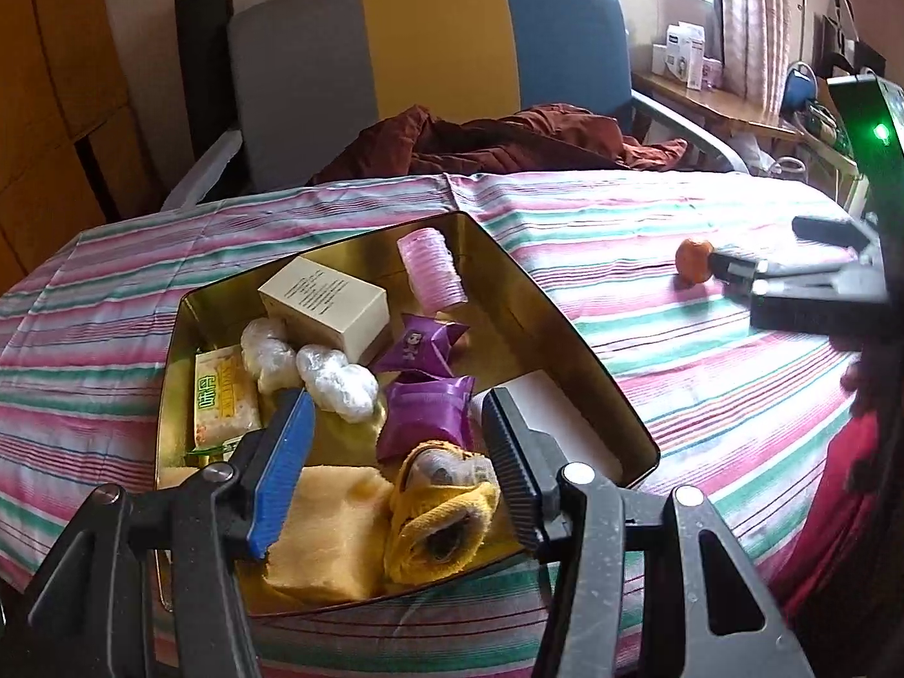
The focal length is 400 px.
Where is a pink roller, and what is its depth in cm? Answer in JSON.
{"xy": [431, 268], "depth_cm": 30.5}
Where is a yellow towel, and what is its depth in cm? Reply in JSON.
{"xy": [322, 529], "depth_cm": 16.0}
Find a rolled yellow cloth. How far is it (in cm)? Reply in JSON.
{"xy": [444, 510], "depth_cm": 15.3}
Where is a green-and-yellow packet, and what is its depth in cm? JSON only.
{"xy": [222, 400], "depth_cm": 26.9}
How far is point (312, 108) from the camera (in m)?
0.953
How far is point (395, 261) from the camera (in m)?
0.376
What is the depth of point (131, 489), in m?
0.233
